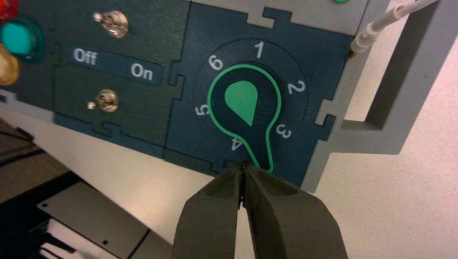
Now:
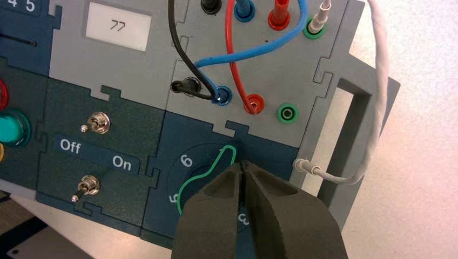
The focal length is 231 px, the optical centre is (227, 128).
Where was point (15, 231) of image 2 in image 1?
[45, 187]
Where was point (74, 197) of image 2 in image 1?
[91, 104]
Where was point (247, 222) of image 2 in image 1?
[287, 135]
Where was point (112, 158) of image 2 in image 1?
[130, 67]
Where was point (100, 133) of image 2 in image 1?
[117, 37]
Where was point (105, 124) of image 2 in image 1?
[122, 26]
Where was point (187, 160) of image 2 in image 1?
[216, 62]
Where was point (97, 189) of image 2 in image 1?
[116, 105]
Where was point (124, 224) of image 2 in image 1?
[146, 144]
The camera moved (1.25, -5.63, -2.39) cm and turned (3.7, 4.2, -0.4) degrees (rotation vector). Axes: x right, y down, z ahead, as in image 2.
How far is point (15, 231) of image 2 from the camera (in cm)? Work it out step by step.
Same point in image 1: (45, 187)
Lens distortion: small
Without the rotation = (45, 187) rotated by (-3.7, -4.2, 0.4) degrees = (11, 206)
Shift in y = 206 - 231 = -25 px
Pixels from centre = 206 - 128 = 78 px
Depth = (focal length × move down - pixels from centre × move ahead) / shift = (231 × (-5.63) - 78 × (-2.39)) / (-25) = (-1300.53 - (-186.42)) / (-25) = -1114.11 / (-25) = 44.6 cm
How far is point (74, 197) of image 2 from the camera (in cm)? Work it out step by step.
Same point in image 1: (91, 104)
Lens distortion: small
Without the rotation = (91, 104) rotated by (-3.7, -4.2, 0.4) degrees = (68, 117)
Shift in y = 117 - 197 = -80 px
Pixels from centre = 117 - 128 = -11 px
Depth = (focal length × move down - pixels from centre × move ahead) / shift = (231 × (-5.63) - (-11) × (-2.39)) / (-80) = (-1300.53 - 26.29) / (-80) = -1326.82 / (-80) = 16.6 cm
